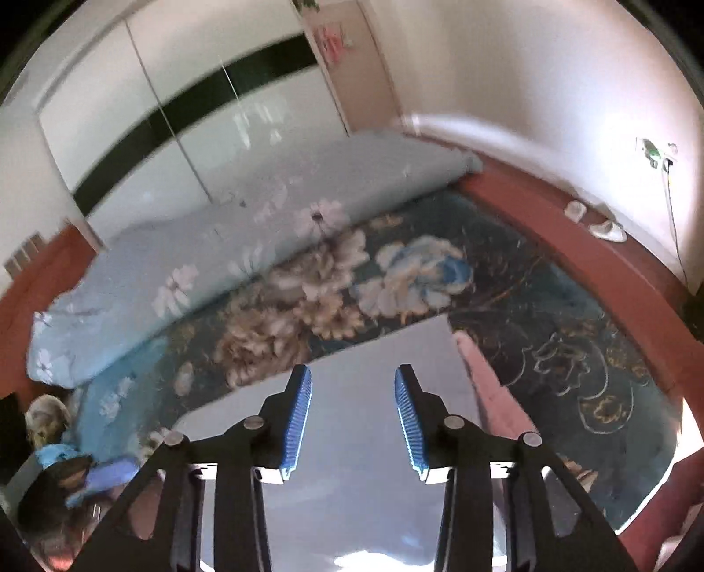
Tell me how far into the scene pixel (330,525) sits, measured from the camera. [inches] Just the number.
4.7
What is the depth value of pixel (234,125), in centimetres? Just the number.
132.0
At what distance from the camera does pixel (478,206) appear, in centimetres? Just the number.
50.4
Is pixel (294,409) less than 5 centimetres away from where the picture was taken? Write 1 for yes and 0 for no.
0
